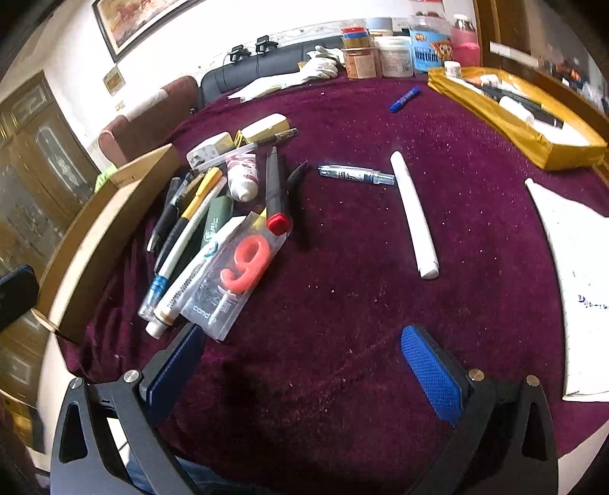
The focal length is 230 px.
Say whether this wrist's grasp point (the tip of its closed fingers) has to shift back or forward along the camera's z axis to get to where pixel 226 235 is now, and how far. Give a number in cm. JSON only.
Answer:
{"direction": "forward", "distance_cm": 2.2}

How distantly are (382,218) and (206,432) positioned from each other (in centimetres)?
18.1

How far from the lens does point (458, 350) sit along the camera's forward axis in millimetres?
96

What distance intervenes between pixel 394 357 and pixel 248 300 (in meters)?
0.09

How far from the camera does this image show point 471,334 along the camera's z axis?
0.320ft

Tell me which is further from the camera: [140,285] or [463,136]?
[463,136]

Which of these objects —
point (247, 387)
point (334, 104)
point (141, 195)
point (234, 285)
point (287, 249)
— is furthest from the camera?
point (334, 104)

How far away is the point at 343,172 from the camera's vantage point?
19.0 cm

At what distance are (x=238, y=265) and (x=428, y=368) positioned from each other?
0.12m

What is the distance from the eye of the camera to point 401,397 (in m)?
0.09

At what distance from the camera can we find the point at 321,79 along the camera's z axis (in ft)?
1.49

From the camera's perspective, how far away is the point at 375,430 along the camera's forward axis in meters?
0.08

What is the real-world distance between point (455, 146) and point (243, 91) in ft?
2.15

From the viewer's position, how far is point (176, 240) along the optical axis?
17.4 cm

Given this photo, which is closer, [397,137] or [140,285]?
[140,285]

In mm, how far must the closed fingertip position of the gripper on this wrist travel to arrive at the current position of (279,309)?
18

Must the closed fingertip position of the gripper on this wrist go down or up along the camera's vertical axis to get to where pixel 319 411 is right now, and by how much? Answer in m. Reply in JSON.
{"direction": "down", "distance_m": 0.040}

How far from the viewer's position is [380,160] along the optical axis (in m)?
0.20

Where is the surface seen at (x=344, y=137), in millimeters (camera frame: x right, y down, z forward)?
(48, -139, 246)

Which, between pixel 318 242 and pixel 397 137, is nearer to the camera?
pixel 318 242

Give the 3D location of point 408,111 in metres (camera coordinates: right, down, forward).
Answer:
(0.151, -0.207, 0.265)

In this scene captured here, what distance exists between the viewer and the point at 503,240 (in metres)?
0.12

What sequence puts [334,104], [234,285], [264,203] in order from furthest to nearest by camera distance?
[334,104]
[264,203]
[234,285]

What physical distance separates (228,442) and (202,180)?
0.22 metres

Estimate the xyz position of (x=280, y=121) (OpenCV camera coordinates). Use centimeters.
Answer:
(-3.1, -18.0, 27.6)

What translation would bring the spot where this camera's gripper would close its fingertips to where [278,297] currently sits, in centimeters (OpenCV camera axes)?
(-1.7, -1.1, 1.4)

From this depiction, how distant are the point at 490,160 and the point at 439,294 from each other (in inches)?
7.09
